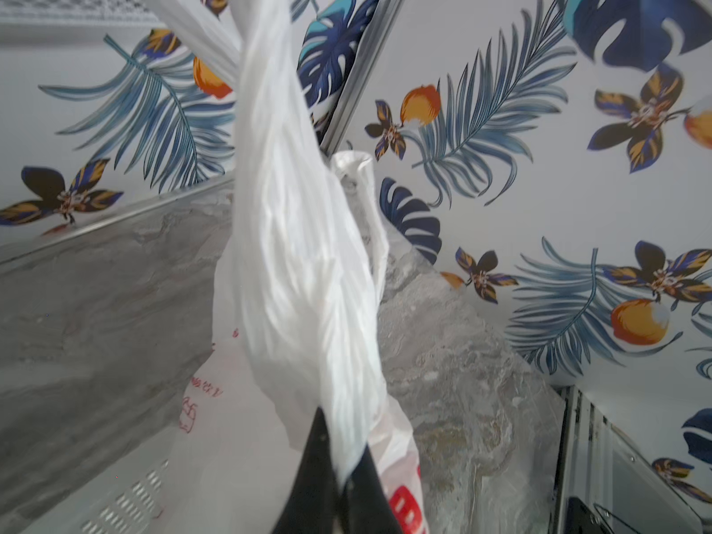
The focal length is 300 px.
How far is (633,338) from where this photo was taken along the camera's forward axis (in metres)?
0.54

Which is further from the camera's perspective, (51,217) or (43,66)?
(51,217)

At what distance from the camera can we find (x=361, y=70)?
596 mm

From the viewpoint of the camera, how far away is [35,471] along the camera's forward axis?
10.31 inches

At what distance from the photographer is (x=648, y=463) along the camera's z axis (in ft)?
2.04

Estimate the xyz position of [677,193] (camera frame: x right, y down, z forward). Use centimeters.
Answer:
(43.7, -9.4, 43.0)

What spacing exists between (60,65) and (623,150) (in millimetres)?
671

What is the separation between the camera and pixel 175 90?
1.133 ft

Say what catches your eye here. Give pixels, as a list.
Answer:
- bag (302, 277)

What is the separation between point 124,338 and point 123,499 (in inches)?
6.95

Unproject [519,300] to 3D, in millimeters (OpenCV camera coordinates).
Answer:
(329, 61, 632)

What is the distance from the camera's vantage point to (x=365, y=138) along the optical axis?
2.202 feet

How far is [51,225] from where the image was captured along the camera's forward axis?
1.140ft

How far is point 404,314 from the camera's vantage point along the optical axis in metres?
0.55

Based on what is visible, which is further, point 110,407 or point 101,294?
point 101,294

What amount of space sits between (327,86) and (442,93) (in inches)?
9.01

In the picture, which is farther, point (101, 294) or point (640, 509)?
point (640, 509)

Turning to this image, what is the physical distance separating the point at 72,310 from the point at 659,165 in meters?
0.77
